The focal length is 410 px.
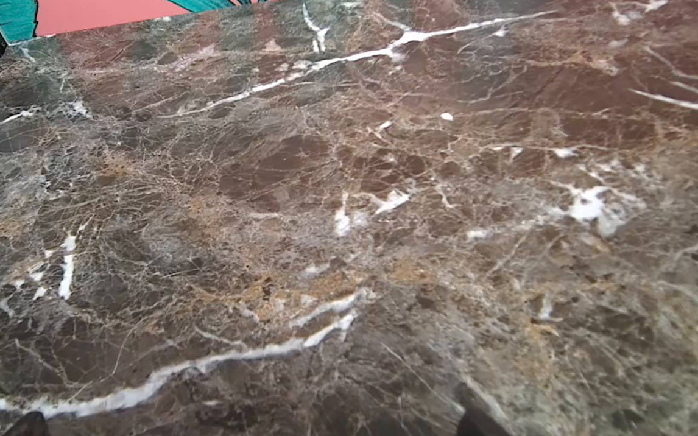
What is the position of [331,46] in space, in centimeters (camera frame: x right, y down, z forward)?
(-1.5, -12.1, 31.0)

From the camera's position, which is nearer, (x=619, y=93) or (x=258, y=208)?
(x=258, y=208)

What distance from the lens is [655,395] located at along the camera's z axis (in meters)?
0.179

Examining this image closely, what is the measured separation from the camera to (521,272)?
0.206m

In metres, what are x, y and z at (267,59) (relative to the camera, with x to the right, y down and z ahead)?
(-0.063, -0.112, 0.300)

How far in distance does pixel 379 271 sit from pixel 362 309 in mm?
20

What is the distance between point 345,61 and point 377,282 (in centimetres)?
16.8

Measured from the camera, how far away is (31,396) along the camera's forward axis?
0.155 m

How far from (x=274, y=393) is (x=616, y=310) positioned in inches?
5.57

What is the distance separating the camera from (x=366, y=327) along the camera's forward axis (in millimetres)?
185

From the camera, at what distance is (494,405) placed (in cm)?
17.2

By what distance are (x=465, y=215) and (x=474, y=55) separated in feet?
0.432

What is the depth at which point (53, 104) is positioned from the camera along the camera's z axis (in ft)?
0.878

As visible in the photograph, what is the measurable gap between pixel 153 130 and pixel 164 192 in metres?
0.057

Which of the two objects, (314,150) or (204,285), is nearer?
(204,285)

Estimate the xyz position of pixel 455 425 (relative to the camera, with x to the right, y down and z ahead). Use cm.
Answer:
(3.6, 7.0, 16.7)

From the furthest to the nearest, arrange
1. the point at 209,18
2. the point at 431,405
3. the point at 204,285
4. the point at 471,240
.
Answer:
the point at 209,18 > the point at 471,240 > the point at 204,285 > the point at 431,405

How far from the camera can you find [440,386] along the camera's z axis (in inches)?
6.85

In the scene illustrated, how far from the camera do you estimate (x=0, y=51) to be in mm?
349

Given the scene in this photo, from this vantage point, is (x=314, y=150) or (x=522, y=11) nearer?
(x=314, y=150)

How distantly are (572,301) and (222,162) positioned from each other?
18.2 centimetres

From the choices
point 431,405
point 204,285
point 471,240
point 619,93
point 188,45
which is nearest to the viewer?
point 431,405

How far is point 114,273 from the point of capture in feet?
0.628
